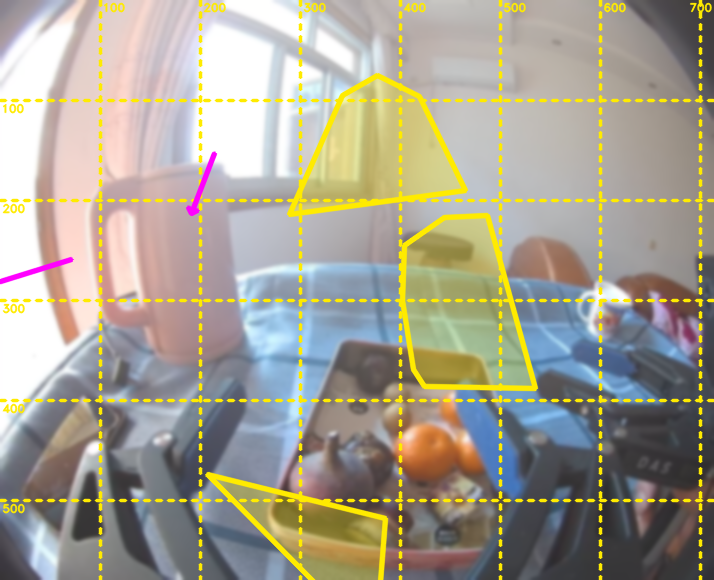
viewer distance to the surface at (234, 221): 1.142m
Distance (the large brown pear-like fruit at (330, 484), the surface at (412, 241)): 2.137m
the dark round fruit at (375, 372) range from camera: 0.265m
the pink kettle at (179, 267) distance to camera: 0.259m
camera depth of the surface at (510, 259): 2.031m
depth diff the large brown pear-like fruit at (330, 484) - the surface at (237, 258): -1.095m
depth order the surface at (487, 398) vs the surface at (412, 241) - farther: the surface at (412, 241)
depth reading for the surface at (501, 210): 2.126m
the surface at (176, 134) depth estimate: 0.728m
